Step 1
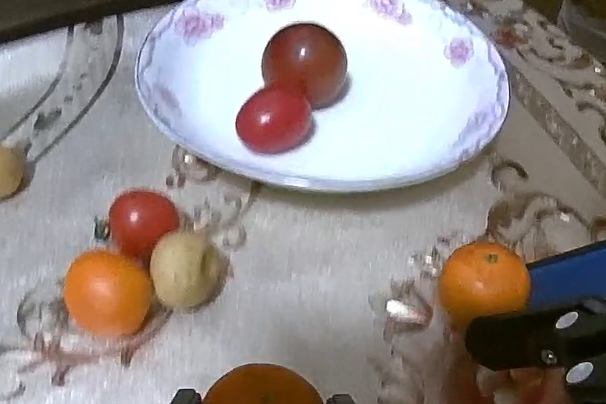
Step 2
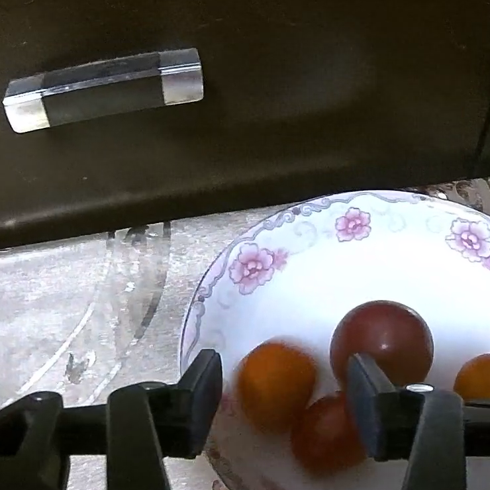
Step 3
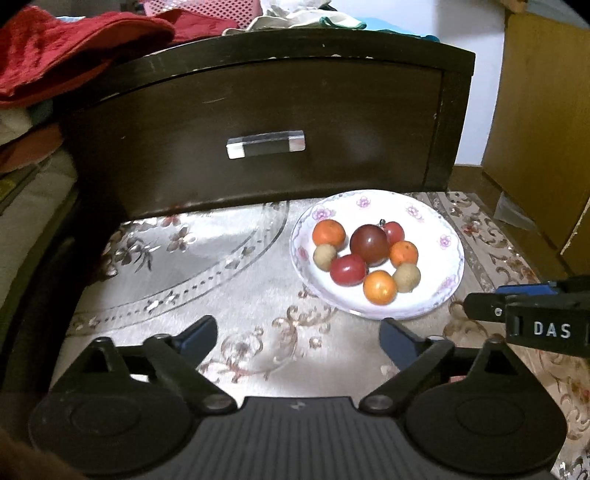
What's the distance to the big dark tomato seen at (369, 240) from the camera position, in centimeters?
Approx. 26.1 centimeters
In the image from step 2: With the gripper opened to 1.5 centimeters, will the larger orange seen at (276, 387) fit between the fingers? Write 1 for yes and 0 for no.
0
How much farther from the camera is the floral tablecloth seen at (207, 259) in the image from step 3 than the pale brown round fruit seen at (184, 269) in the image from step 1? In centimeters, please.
10.0 centimeters
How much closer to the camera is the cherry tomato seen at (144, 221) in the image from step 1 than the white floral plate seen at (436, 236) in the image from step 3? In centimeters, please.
6.3 centimeters
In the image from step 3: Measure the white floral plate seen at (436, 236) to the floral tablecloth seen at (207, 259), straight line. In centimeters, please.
Approx. 26.6 centimeters
